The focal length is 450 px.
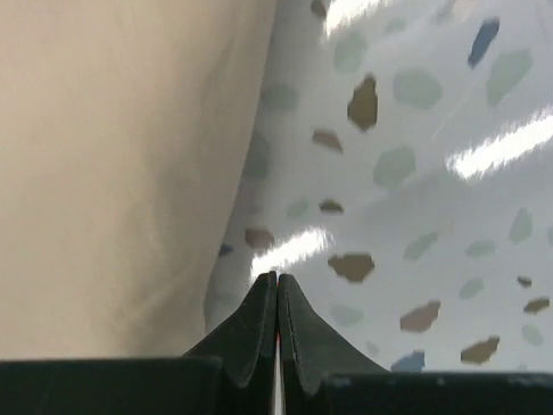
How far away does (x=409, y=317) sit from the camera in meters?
0.20

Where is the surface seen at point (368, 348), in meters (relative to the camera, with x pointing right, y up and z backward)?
(0.043, -0.066, -0.206)

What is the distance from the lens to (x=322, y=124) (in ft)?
0.59

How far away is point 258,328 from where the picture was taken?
0.314ft

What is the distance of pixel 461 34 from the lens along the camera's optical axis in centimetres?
16.0

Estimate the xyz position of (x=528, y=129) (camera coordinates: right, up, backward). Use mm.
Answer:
(93, 29, -164)

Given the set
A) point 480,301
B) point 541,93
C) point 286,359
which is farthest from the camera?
point 480,301

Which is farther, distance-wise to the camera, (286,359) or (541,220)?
(541,220)

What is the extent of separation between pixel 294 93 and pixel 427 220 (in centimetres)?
7.4

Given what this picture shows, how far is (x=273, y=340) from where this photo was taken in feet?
0.31

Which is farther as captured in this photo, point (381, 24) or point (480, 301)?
point (480, 301)

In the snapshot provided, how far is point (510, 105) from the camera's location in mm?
163

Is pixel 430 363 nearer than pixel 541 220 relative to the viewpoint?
No

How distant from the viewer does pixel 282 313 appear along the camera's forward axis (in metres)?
0.11

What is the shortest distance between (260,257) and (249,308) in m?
0.09

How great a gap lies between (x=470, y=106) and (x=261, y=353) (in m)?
0.13

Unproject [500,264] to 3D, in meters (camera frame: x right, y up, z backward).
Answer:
(0.092, -0.023, -0.181)

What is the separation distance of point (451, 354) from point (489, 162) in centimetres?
8.8

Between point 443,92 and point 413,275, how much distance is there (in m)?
0.08

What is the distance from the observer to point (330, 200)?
0.19m

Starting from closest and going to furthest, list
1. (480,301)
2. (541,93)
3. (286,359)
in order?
1. (286,359)
2. (541,93)
3. (480,301)

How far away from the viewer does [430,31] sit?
162 millimetres

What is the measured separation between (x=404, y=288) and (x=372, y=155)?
60 mm
